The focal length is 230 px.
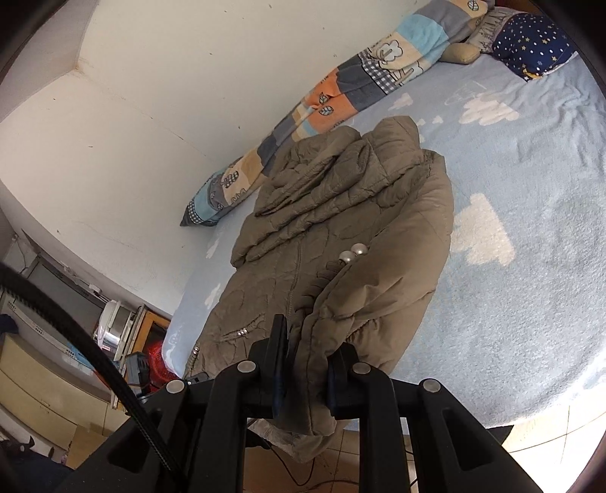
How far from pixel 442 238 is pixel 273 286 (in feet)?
0.98

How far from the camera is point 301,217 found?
403 millimetres

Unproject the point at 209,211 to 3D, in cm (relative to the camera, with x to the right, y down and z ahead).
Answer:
(-46.9, -25.0, 113.0)

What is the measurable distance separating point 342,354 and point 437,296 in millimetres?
173

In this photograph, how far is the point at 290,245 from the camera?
1.391 ft

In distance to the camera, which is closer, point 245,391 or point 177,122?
point 245,391

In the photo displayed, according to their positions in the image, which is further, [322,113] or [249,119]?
[249,119]

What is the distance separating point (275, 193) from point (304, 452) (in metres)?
0.42

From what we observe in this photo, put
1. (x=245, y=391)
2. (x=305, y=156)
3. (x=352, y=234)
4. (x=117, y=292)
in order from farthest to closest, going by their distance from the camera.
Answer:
(x=117, y=292) > (x=305, y=156) > (x=352, y=234) > (x=245, y=391)

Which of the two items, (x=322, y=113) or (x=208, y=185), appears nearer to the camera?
(x=322, y=113)

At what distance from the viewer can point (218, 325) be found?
45.2 centimetres

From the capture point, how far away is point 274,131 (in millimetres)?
866

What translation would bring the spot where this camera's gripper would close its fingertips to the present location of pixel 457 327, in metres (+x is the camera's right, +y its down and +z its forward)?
(0.148, 0.027, 0.046)

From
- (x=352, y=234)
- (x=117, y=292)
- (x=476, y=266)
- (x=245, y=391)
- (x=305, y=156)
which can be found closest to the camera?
(x=245, y=391)

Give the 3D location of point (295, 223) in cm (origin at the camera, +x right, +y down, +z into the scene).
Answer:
(-0.7, -6.4, 41.2)

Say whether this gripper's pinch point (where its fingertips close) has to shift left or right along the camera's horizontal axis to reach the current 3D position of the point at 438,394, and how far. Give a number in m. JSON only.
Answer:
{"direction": "right", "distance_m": 0.044}

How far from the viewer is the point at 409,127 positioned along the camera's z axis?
1.055 ft

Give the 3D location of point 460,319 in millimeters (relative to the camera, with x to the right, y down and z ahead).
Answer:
(153, 57, 176)

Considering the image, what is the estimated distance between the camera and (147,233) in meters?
1.03

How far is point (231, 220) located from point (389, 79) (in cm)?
89.9

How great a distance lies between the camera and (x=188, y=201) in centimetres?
127.5

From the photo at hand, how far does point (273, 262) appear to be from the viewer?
0.44m

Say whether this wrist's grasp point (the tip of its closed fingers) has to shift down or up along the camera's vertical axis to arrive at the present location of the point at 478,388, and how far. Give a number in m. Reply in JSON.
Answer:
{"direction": "down", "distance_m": 0.072}

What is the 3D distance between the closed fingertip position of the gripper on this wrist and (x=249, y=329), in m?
0.27

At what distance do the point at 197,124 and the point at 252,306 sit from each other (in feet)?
4.64

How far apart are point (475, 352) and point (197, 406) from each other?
0.21m

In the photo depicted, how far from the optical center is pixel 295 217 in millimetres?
410
